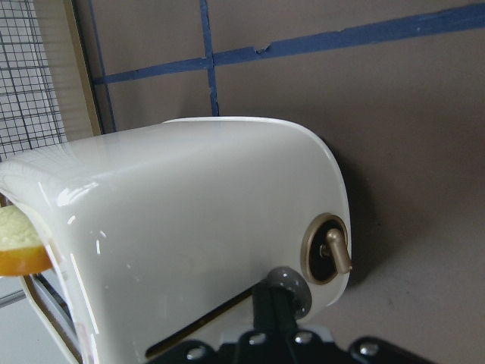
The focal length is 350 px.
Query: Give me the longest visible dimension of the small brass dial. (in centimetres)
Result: Approximately 4 centimeters
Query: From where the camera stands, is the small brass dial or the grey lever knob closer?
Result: The grey lever knob
